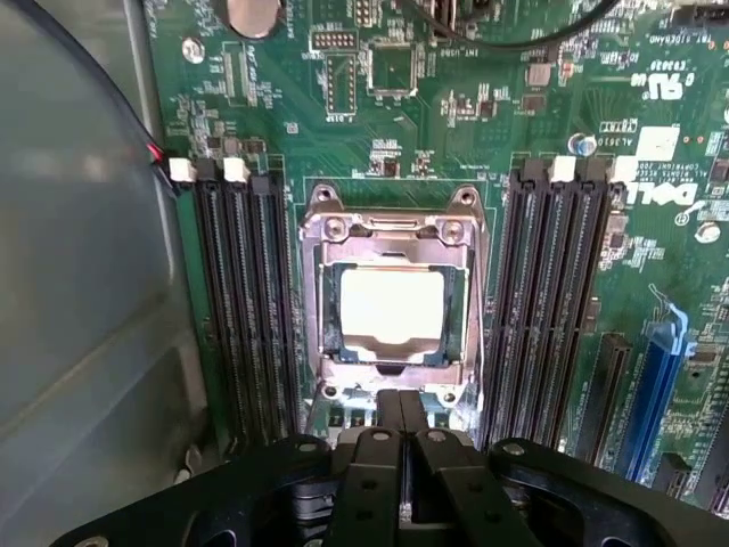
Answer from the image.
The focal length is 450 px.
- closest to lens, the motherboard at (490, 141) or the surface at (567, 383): The motherboard at (490, 141)
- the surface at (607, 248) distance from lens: 180 mm
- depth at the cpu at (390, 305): 189 mm
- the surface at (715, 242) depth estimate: 174 mm
